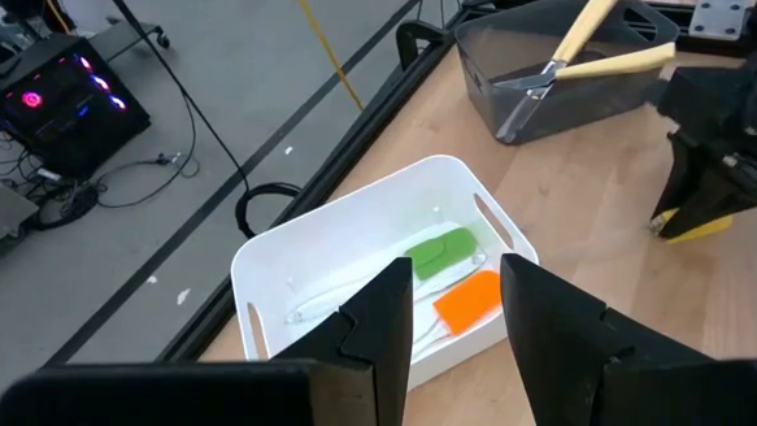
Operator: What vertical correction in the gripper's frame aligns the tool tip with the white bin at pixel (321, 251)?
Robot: The up/down offset of the white bin at pixel (321, 251) from the tool axis, in gripper coordinates, is 11.1 centimeters down.
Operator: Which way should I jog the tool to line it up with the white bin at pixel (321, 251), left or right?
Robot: In the photo, the white bin at pixel (321, 251) is found to the left of the gripper.
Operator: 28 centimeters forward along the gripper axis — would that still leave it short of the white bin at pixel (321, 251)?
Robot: Nope
